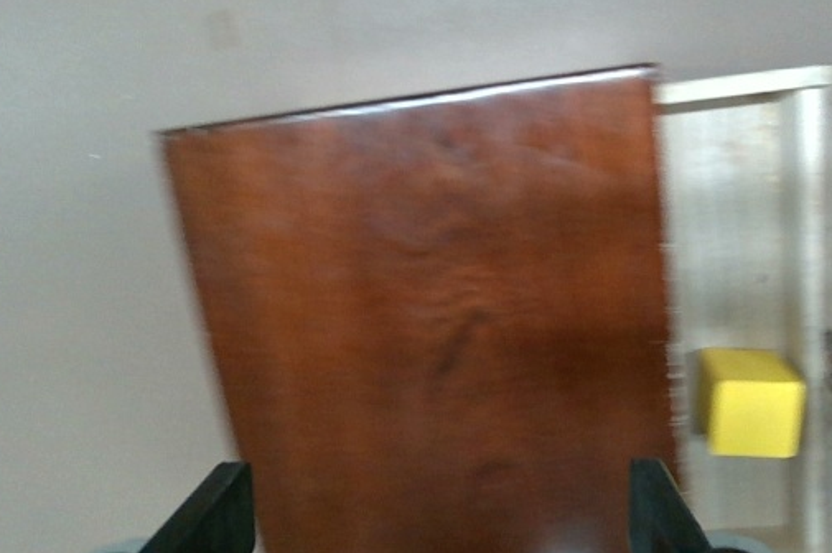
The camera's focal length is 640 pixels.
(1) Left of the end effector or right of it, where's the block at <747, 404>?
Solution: Going by the photo, right.
